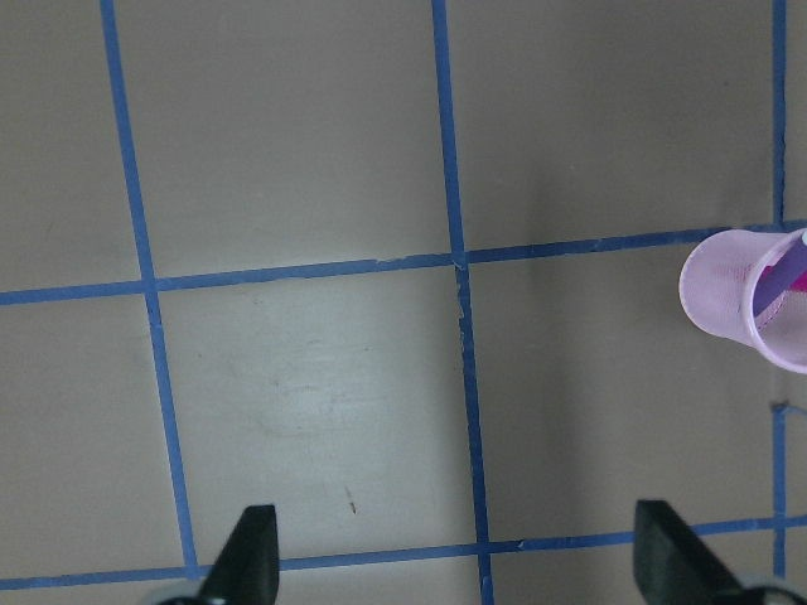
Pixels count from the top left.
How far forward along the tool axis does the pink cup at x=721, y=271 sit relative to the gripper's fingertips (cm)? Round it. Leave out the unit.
24
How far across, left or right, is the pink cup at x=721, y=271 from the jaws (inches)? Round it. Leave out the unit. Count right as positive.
8
